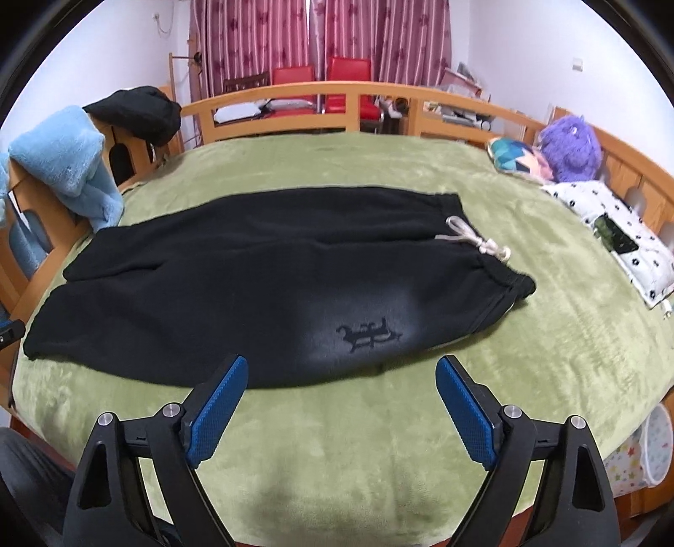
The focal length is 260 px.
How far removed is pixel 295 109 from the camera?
154.1 cm

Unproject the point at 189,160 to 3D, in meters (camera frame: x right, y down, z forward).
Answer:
(-0.633, -0.523, 0.852)

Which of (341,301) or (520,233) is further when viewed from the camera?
(520,233)

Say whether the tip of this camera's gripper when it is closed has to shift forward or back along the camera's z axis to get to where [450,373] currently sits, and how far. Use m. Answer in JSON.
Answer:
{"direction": "back", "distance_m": 0.032}

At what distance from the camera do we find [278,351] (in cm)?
27.6

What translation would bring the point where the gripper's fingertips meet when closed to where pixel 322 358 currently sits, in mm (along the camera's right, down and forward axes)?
(-23, 40, 142)

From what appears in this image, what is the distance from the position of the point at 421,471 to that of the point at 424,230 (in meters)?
0.354

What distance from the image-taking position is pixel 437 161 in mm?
782

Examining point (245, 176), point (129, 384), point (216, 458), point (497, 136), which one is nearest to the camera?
point (216, 458)

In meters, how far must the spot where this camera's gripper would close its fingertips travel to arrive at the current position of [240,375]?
0.053

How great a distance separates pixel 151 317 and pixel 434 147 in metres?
1.048

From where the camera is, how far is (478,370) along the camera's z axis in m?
0.265

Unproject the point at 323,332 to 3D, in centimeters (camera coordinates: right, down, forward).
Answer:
(-2.2, 5.2, 29.6)

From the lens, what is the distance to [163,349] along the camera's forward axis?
0.858ft

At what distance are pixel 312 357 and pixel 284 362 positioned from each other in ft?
0.099

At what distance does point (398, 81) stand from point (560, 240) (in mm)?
2169

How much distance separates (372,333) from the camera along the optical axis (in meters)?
0.297

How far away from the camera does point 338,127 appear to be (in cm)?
97.2

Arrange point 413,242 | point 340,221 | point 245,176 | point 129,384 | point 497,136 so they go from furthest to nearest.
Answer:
point 497,136
point 245,176
point 340,221
point 413,242
point 129,384

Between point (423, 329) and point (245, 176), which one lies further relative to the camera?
point (245, 176)

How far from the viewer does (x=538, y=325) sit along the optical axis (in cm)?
30.5

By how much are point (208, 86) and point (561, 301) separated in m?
2.788

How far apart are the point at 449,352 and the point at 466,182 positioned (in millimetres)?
601

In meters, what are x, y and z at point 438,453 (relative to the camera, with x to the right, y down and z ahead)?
(0.093, 0.160, 0.201)

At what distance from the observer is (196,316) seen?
0.963ft

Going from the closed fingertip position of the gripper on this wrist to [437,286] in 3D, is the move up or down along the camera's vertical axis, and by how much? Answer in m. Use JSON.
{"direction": "up", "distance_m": 0.037}
